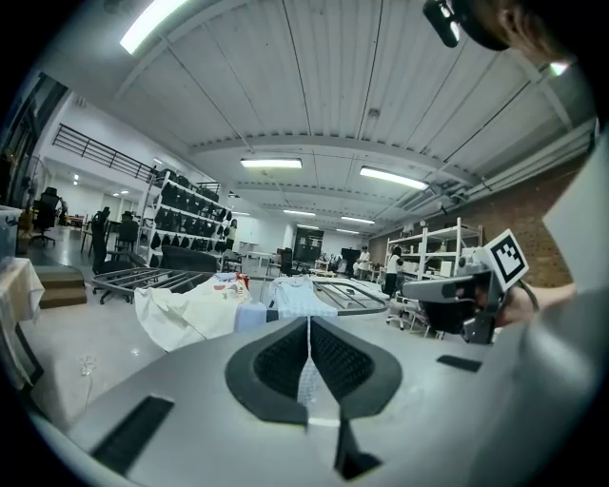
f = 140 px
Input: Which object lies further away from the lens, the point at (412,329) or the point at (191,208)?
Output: The point at (191,208)
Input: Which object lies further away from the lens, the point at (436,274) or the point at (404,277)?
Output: The point at (404,277)
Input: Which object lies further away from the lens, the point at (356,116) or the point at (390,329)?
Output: The point at (390,329)
